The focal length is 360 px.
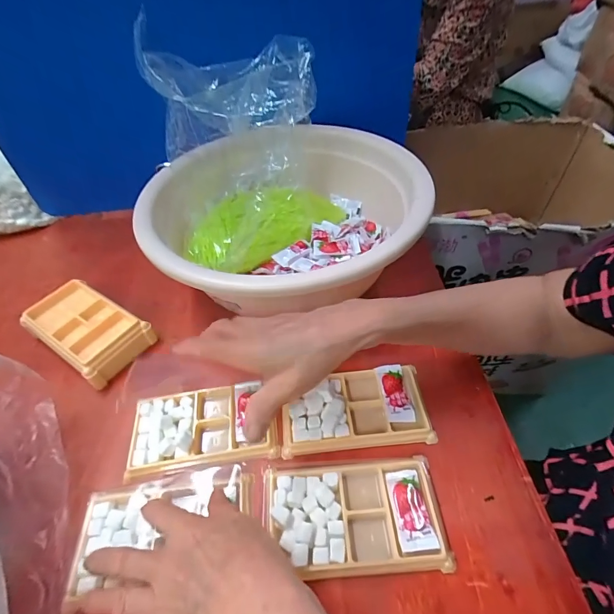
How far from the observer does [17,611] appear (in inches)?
9.86

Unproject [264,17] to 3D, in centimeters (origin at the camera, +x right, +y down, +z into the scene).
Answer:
(-3.6, -24.3, 30.4)

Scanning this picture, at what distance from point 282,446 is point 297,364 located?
0.12 meters

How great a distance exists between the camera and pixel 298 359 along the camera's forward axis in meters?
0.25

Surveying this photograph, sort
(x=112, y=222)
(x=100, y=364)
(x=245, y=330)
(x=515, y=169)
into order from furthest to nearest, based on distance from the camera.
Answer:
(x=515, y=169) > (x=112, y=222) > (x=100, y=364) > (x=245, y=330)

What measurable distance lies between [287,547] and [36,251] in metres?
0.55

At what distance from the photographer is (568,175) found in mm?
889

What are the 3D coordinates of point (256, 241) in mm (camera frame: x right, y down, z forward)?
(-62, -81, 446)

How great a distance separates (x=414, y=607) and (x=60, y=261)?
58.9 cm

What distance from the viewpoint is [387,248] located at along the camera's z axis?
327 mm

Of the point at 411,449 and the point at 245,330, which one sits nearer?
the point at 245,330

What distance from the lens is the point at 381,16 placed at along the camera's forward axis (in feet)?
1.24

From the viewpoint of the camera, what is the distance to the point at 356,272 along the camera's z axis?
31.2 centimetres

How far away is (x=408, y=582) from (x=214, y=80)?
1.800 ft

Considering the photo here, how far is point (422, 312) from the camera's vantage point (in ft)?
0.91

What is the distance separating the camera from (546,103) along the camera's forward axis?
2061mm

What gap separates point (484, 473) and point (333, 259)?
0.27 m

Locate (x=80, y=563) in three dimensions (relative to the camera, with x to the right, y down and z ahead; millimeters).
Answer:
(-169, 191, 271)

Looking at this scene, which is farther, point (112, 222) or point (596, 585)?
point (112, 222)

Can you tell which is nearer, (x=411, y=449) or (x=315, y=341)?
(x=315, y=341)

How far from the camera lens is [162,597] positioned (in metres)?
0.22

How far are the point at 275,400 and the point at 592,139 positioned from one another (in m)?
0.99

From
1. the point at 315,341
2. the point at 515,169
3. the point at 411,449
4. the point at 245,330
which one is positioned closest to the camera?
the point at 315,341
